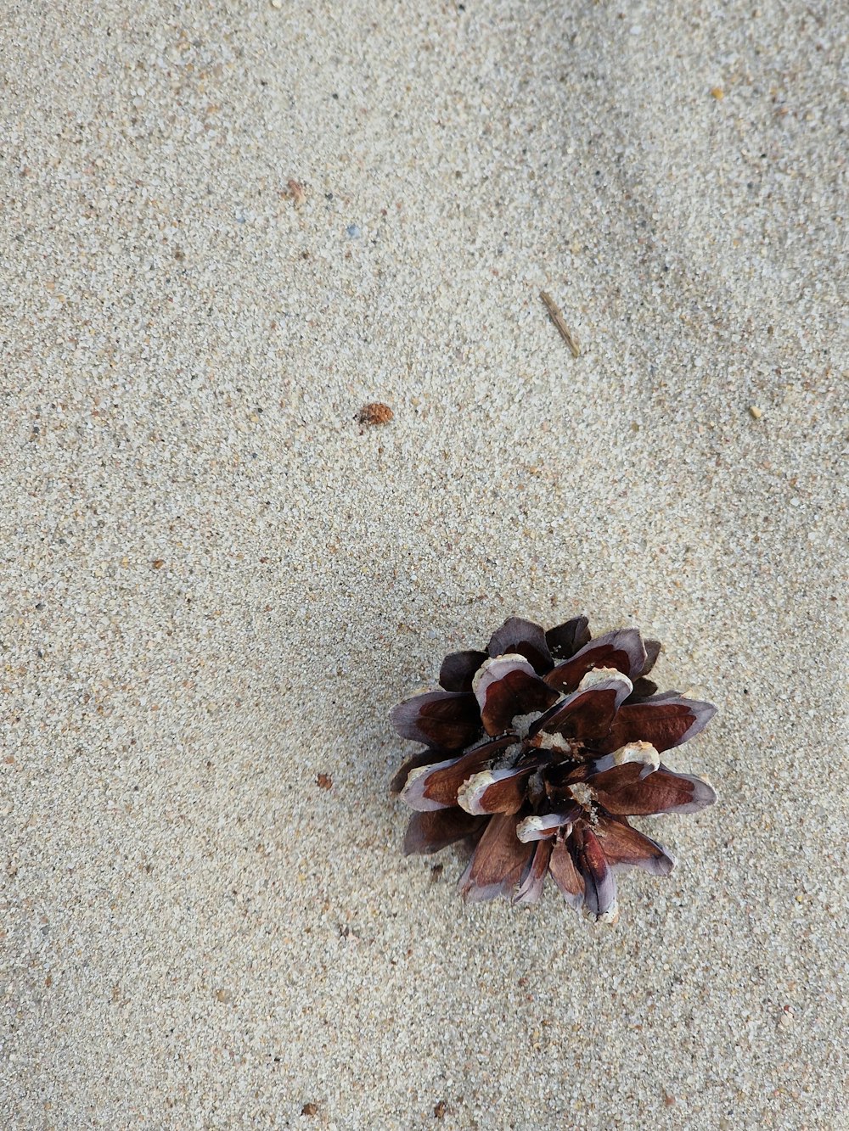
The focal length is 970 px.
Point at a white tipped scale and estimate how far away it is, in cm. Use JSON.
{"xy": [498, 787], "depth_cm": 18.6}
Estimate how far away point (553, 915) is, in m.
0.22
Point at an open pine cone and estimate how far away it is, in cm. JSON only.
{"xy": [548, 761], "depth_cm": 19.1}
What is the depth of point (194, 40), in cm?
22.7
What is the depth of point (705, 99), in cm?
22.8
